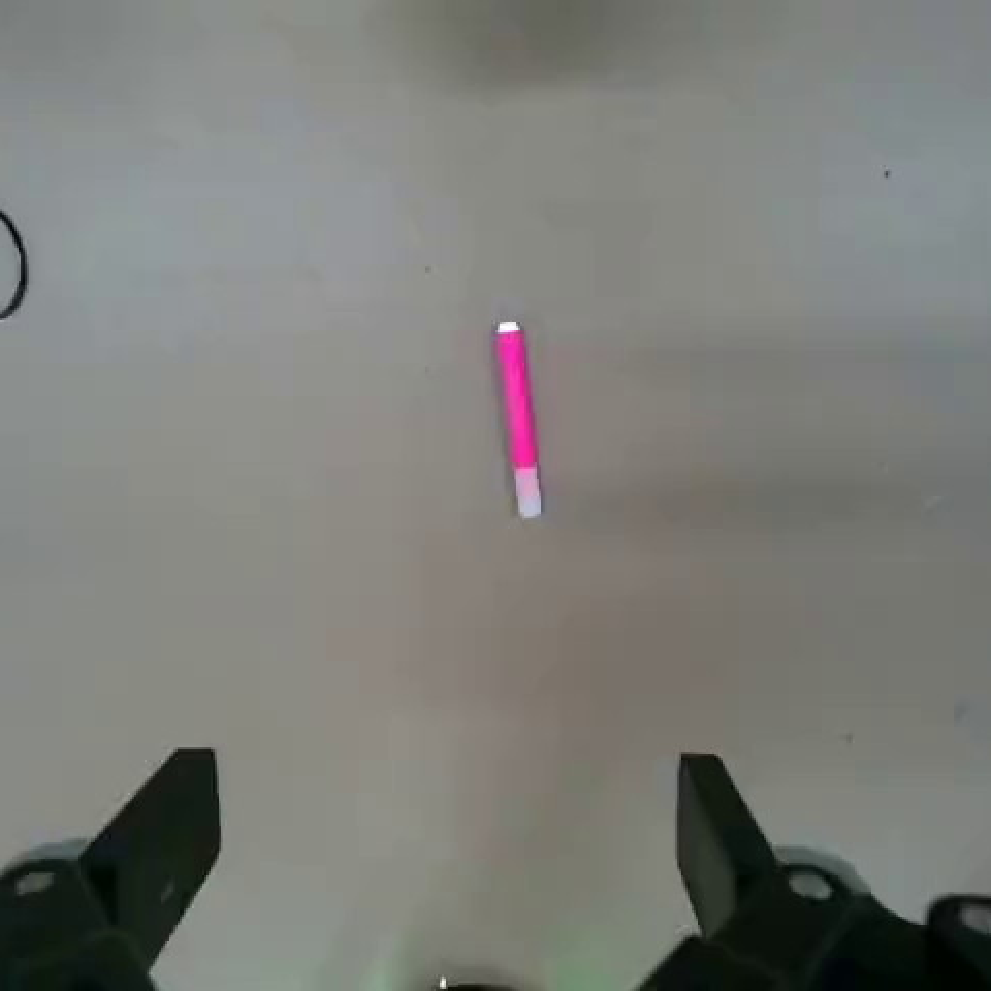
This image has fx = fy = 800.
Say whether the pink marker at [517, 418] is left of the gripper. nope
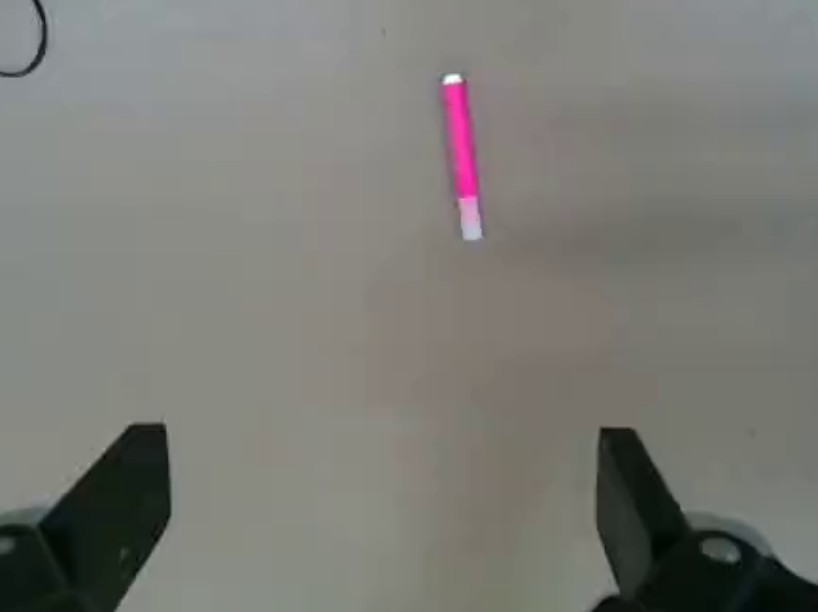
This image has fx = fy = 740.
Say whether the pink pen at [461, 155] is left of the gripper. nope
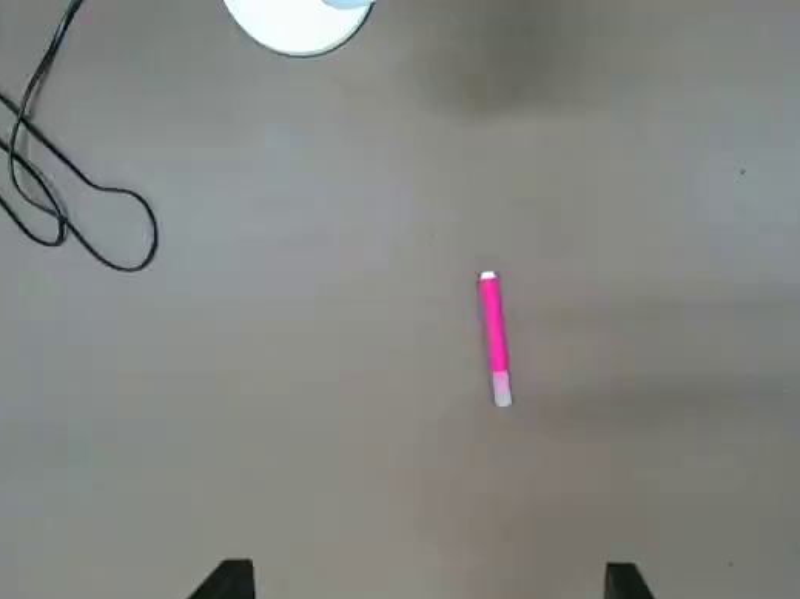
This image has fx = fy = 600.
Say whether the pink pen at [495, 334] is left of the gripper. nope
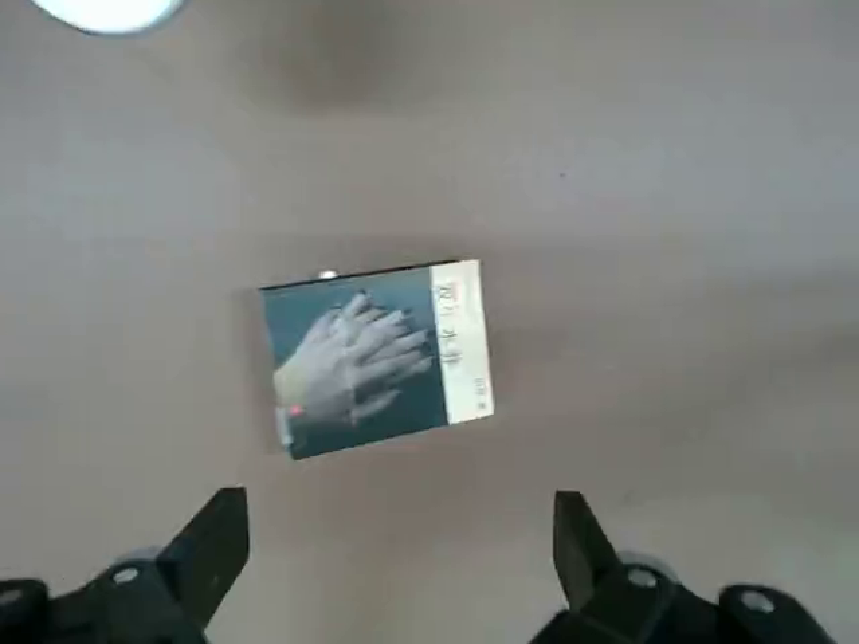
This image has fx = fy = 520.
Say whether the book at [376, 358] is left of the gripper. yep
